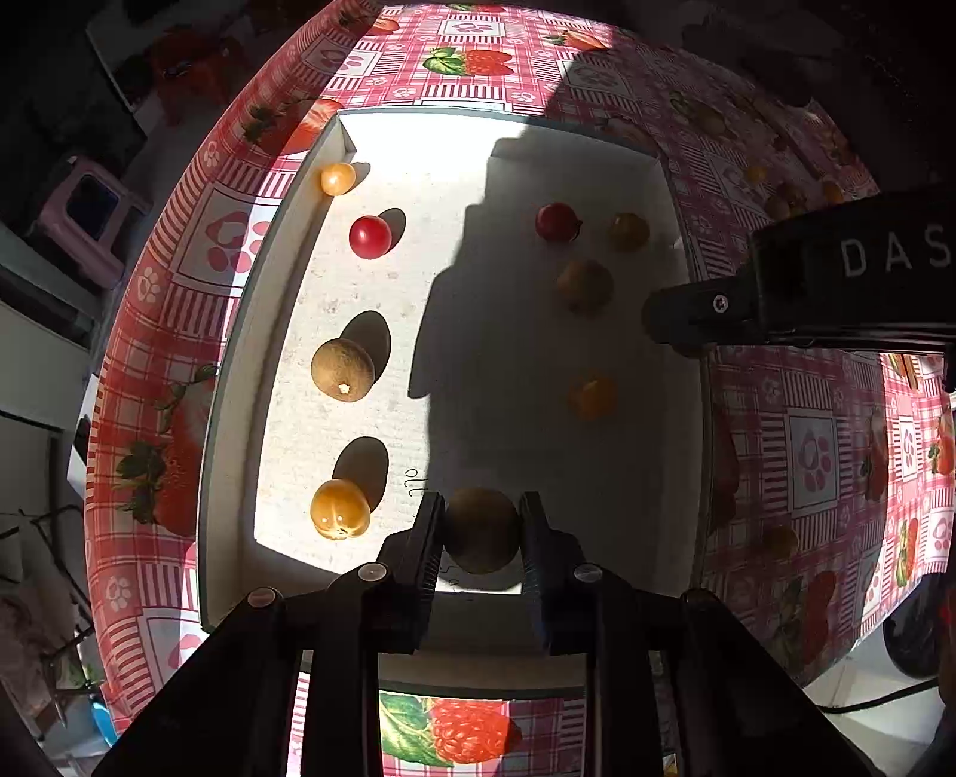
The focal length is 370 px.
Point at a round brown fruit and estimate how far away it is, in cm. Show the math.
Location: (343, 370)
Endpoints: (328, 396), (357, 344)
Apparent span = √((357 − 328)² + (396 − 344)²) = 60 px
Physical span ≈ 2.4 cm
Depth = focal length × physical span / apparent span = 370 × 2.4 / 60 = 14.8 cm
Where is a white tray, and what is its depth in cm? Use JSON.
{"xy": [466, 403], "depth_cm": 16.3}
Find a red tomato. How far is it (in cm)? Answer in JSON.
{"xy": [370, 235], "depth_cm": 15.8}
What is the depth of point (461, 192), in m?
0.188
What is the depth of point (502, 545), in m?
0.108
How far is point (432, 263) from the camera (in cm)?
17.6
